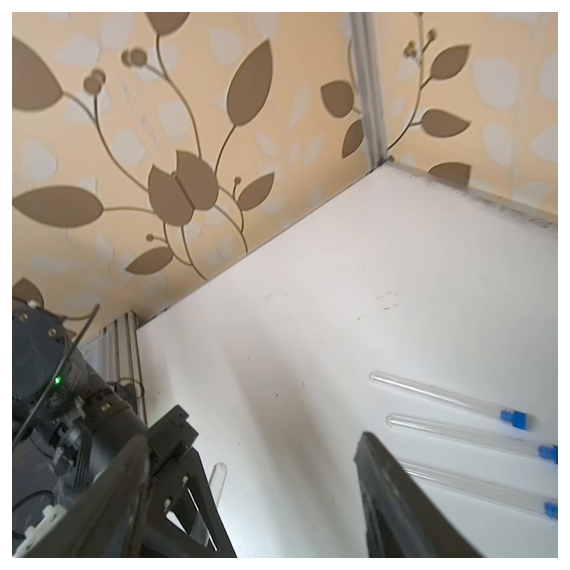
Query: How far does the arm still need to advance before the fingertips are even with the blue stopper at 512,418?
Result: 6.6 inches.
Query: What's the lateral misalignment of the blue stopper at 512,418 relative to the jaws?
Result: 11.1 inches to the right.
